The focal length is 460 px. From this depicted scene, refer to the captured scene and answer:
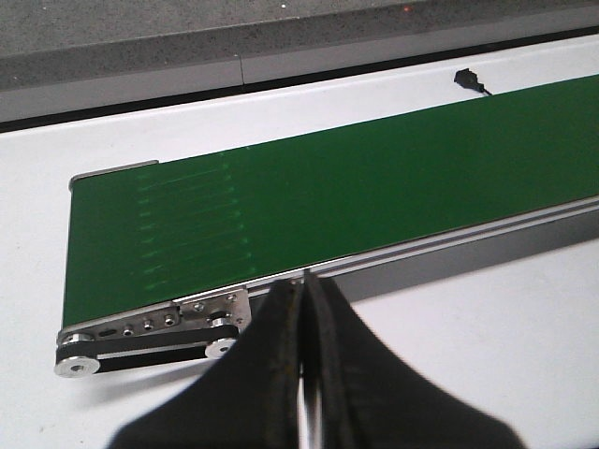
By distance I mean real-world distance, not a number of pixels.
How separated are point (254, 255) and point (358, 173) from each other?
0.127 metres

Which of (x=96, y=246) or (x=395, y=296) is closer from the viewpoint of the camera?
(x=96, y=246)

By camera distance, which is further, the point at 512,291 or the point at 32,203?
the point at 32,203

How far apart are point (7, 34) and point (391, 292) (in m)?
0.521

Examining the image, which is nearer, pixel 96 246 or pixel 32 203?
pixel 96 246

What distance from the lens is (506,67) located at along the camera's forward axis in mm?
659

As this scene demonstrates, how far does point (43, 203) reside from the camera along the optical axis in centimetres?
49.2

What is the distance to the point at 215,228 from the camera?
37.9 centimetres

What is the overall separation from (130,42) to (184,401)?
54.9 centimetres

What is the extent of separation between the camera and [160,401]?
357 mm

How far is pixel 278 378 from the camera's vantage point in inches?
2.71

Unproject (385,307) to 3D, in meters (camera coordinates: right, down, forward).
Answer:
(0.075, 0.090, 0.408)

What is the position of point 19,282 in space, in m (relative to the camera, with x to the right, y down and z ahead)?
(-0.258, 0.070, 0.427)

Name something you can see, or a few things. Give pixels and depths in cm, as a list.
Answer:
- green conveyor belt (328, 196): 40.0 cm

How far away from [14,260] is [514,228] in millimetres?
456

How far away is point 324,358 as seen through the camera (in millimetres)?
77

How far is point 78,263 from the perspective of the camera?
357 mm

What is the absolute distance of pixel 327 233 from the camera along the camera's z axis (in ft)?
1.224
